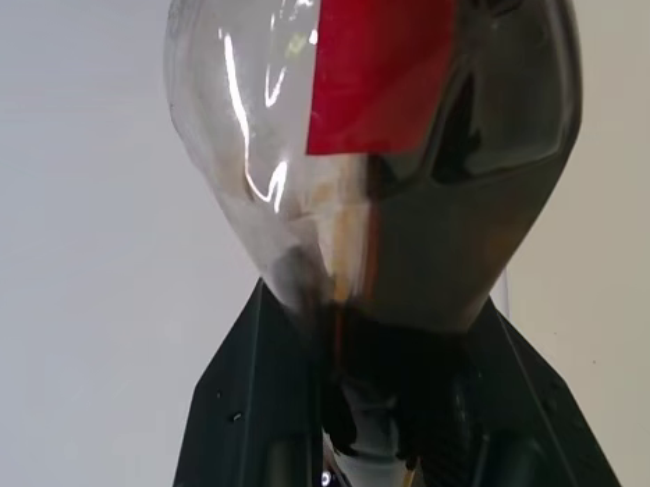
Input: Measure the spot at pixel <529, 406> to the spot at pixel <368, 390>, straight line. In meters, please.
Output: roughly 0.019 m
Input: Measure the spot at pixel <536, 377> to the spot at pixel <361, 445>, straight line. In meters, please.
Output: roughly 0.026 m
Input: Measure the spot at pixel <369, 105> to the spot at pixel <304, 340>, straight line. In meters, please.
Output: roughly 0.030 m
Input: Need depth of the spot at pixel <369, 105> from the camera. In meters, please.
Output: roughly 0.064 m
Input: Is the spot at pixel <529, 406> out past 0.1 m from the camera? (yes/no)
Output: no
